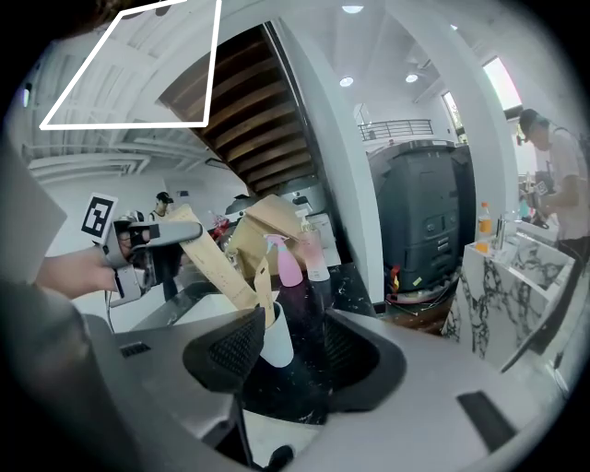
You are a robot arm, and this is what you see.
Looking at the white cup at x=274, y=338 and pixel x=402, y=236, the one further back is pixel x=402, y=236.
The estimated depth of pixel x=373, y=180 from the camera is 79.7 centimetres.
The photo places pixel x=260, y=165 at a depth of 209.0 centimetres.
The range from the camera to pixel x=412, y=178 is 60.0 centimetres.
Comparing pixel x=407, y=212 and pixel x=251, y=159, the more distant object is pixel x=251, y=159.
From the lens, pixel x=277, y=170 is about 220.2 centimetres away.
